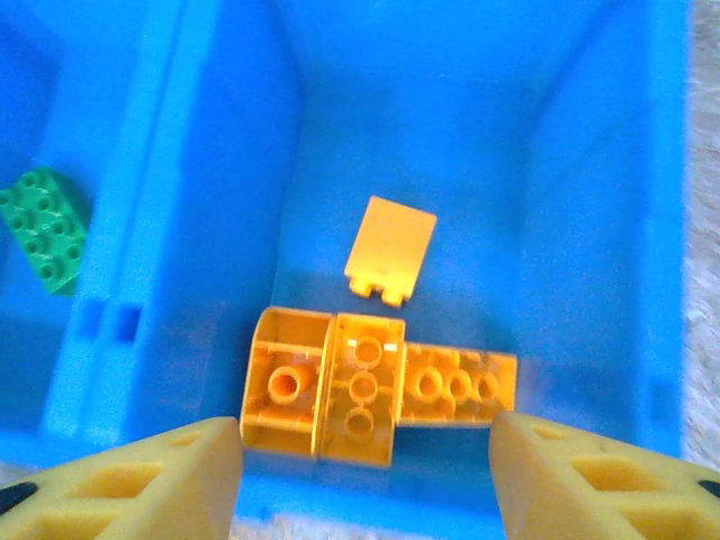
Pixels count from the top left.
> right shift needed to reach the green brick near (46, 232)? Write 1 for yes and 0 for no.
0
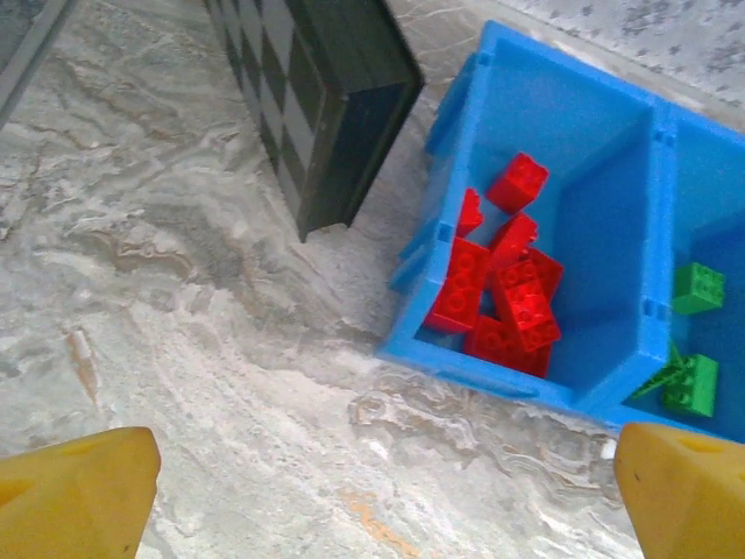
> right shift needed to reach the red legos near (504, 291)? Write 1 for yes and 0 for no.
1
